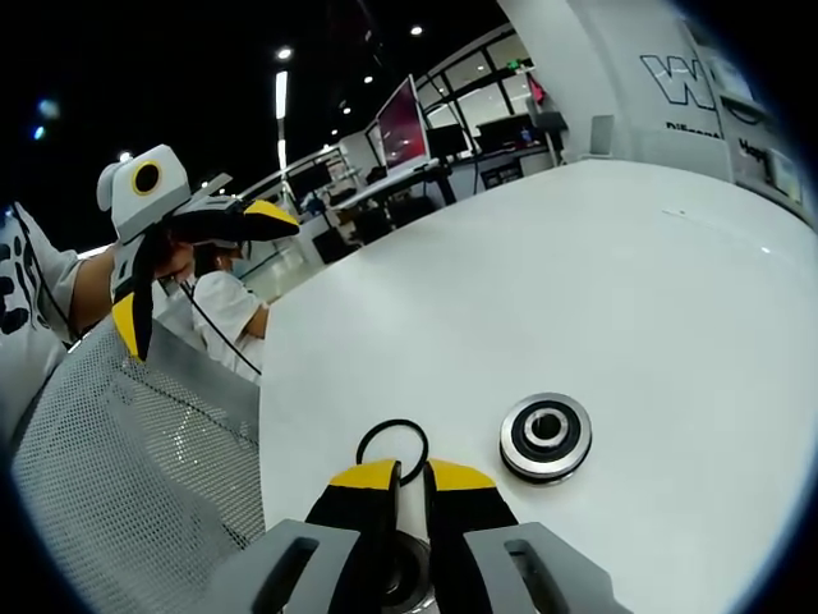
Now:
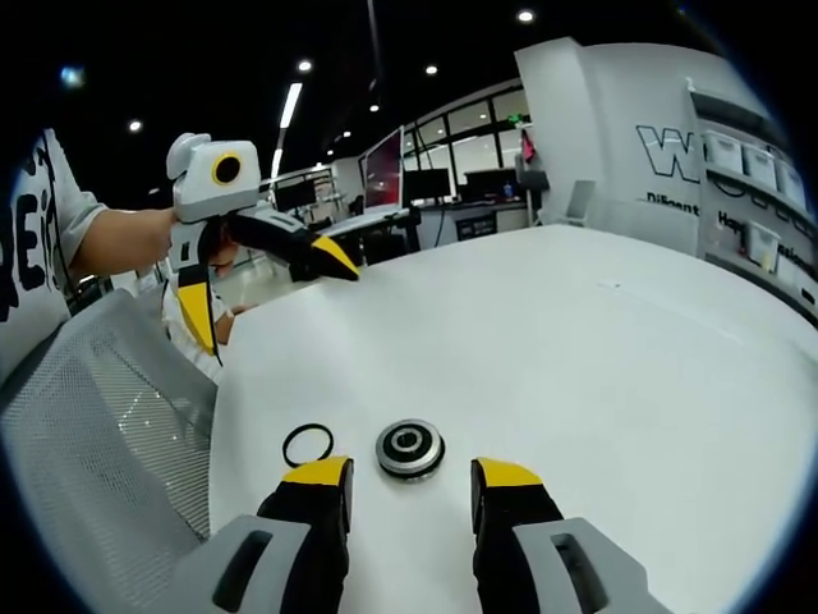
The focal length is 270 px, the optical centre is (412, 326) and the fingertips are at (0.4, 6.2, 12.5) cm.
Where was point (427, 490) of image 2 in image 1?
[567, 495]
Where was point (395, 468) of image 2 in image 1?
[531, 471]
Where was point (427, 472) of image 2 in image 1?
[571, 471]
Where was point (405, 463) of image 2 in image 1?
[547, 463]
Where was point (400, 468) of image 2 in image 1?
[539, 471]
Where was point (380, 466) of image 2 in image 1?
[506, 467]
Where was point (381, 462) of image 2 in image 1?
[508, 461]
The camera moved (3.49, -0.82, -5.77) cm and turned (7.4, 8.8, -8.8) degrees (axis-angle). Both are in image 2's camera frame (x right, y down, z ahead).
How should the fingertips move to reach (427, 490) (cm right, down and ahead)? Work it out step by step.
In image 1: (567, 495)
Lens distortion: too large to triangulate
Estimated depth ≈ 14.3 cm
Right of the camera ≈ 0.9 cm
Down from the camera ≈ 10.0 cm
From the fingertips = (right, down, depth) − fingertips = (0.9, 10.0, 14.3) − (0.4, 6.2, 12.5) = (0.5, 3.8, 1.8) cm
Between the fingers? no
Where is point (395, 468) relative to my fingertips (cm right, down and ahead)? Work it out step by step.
In image 1: (531, 471)
Lens distortion: too large to triangulate
Estimated depth ≈ 14.3 cm
Right of the camera ≈ -1.0 cm
Down from the camera ≈ 8.3 cm
From the fingertips = (right, down, depth) − fingertips = (-1.0, 8.3, 14.3) − (0.4, 6.2, 12.5) = (-1.4, 2.1, 1.8) cm
Between the fingers? no
